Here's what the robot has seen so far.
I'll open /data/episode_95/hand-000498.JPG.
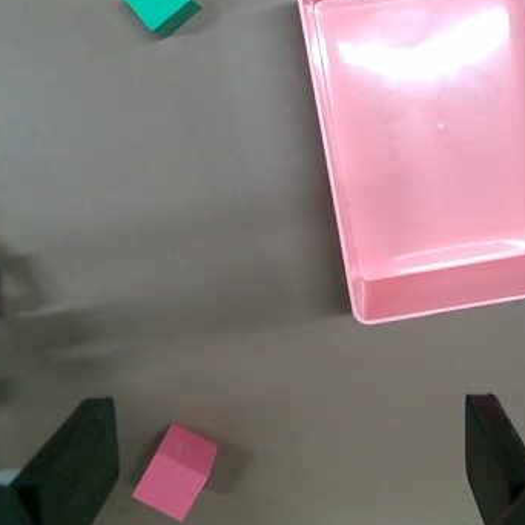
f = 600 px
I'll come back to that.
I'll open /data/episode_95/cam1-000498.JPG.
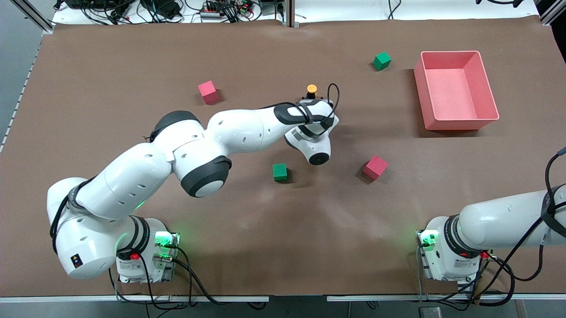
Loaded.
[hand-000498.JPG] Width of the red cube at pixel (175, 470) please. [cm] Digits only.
6.3
